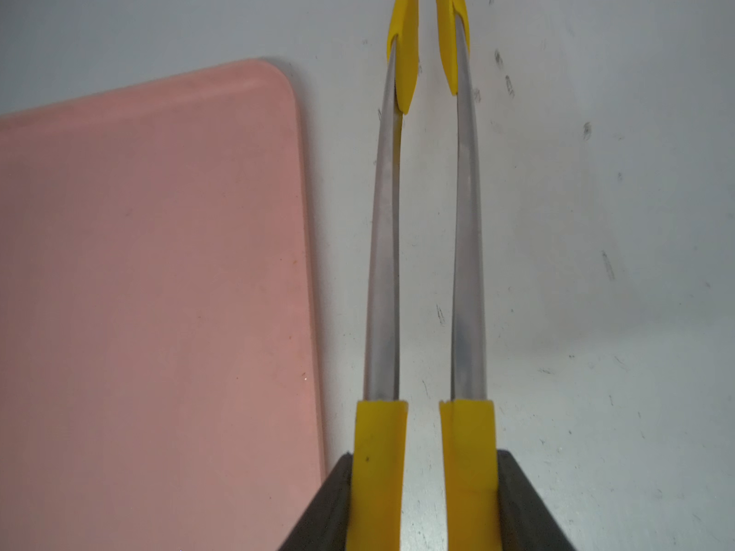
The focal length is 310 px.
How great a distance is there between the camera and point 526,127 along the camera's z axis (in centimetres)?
18.4

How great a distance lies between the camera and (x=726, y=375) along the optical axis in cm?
14.3

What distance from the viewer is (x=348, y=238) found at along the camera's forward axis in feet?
0.647

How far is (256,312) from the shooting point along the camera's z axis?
0.661ft

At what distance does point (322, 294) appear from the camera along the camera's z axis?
195mm

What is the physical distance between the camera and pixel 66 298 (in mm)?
233

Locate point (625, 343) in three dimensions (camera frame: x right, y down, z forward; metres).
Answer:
(0.143, 0.035, 0.155)

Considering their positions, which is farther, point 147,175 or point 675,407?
point 147,175

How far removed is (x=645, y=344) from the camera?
153mm

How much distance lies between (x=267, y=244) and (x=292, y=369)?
0.249ft

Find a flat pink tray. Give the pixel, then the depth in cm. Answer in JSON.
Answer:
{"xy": [133, 286], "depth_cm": 22.3}

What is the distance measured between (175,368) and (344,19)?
0.801ft

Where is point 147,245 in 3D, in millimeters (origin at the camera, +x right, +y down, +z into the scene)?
(-147, -18, 225)

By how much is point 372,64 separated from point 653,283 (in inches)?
8.41

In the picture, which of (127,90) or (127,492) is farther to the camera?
(127,90)

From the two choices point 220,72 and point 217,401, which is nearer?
point 217,401

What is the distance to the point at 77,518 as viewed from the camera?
0.679ft

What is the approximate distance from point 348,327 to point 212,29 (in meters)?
0.227
